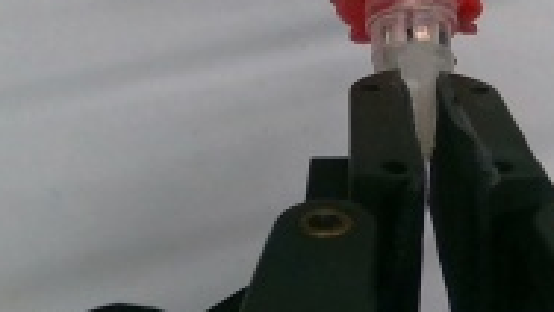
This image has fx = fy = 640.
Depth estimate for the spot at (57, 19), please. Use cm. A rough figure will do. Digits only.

18

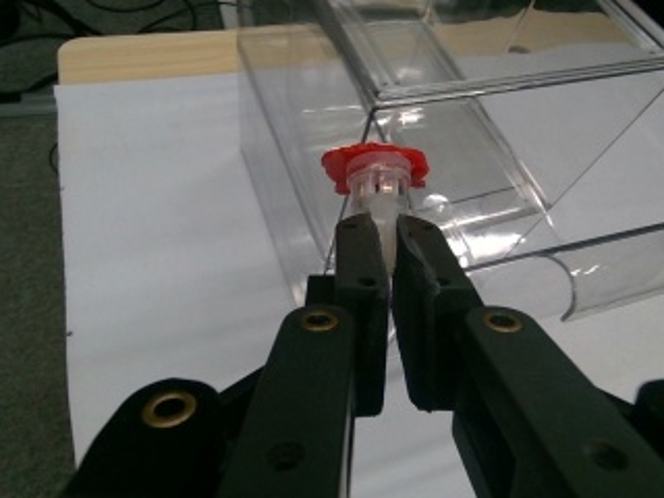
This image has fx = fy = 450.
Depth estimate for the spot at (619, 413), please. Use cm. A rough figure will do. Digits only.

5

